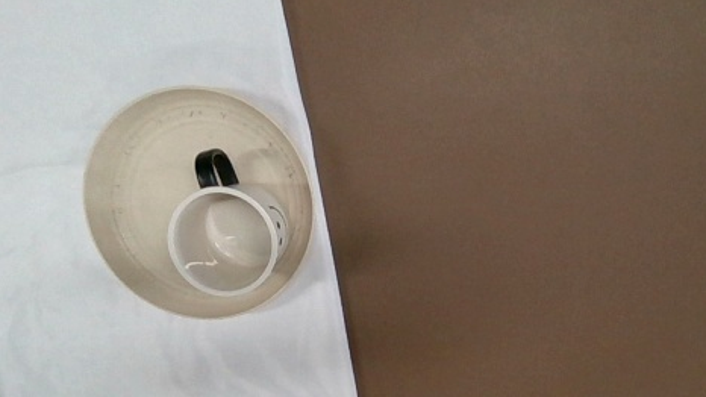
the plate at 140,176 width: 220 millimeters
range the plate at 140,176 to the cup at 231,226: 100 millimeters
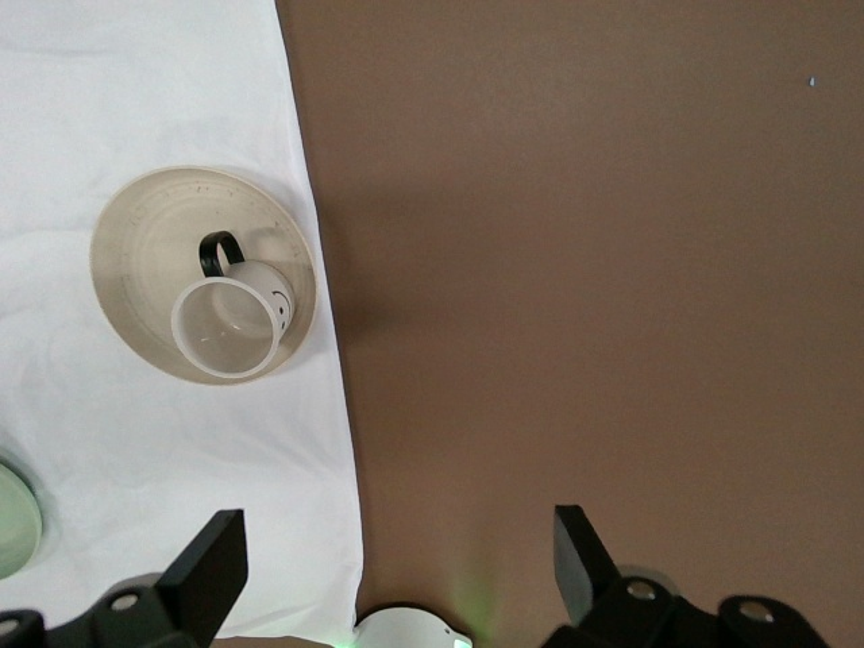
range the plate at 151,228 to the cup at 232,316: 115 millimeters
